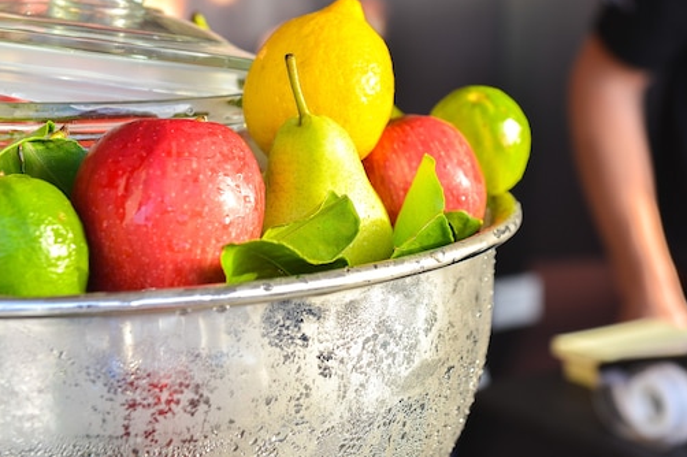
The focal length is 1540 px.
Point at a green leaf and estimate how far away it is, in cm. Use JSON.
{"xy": [296, 245], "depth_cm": 61.5}
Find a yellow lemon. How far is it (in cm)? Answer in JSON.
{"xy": [325, 75], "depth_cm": 74.3}
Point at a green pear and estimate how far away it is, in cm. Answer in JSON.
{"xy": [322, 173], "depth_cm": 68.5}
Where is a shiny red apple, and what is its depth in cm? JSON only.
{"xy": [166, 203], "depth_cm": 62.3}
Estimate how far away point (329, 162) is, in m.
0.69
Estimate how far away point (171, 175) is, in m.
0.63
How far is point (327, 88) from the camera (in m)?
0.74
